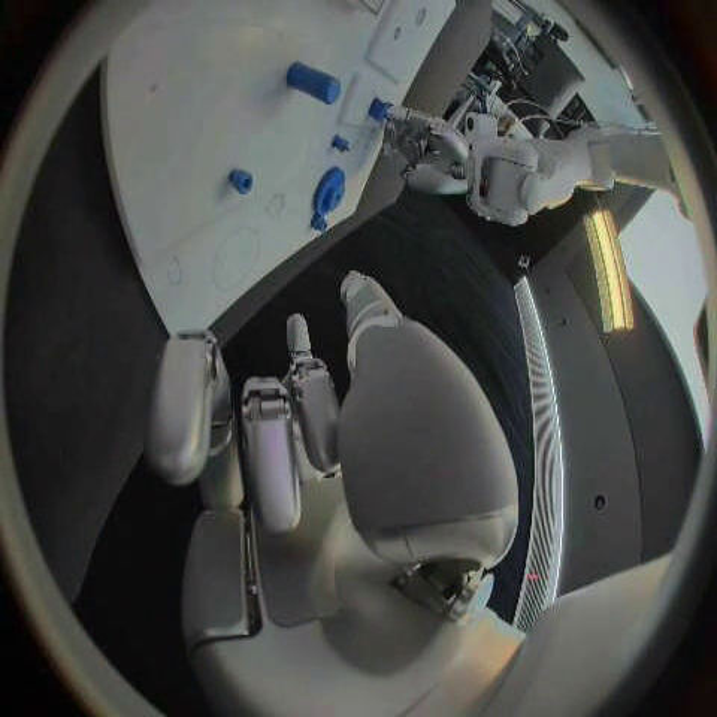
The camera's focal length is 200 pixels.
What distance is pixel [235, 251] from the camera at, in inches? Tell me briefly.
Roughly 6.9 inches from the viewpoint.
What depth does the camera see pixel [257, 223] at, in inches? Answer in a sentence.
I'd estimate 7.0 inches.
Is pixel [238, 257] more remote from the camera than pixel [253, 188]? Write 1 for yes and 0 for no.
1
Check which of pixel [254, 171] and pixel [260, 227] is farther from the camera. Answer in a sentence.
It would be pixel [260, 227].
